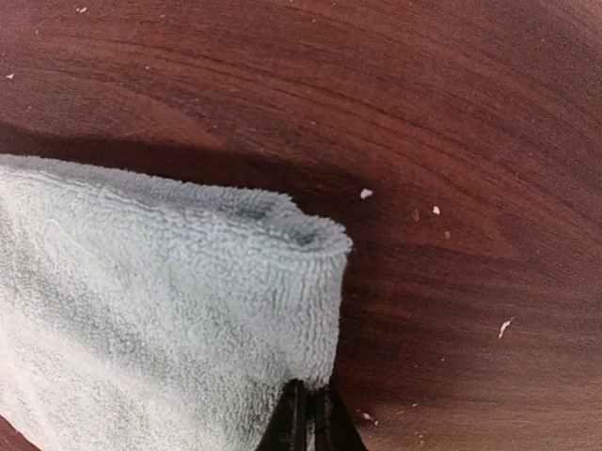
Q1. Would you say pixel (223, 246) lies more than 0.1 m from where the camera is?
A1. no

Q2. Looking at this photo, what's the depth of pixel (497, 67)?
A2. 0.082 m

Q3. i need the depth for pixel (509, 115)
A3. 0.083 m

Q4. Pixel (152, 183) — depth?
A4. 0.086 m

Q5. depth of pixel (232, 23)
A5. 0.085 m

Q6. what depth is pixel (351, 116) at
A6. 0.086 m

Q7. Estimate how far from the lens pixel (163, 412) is.
A7. 0.089 m

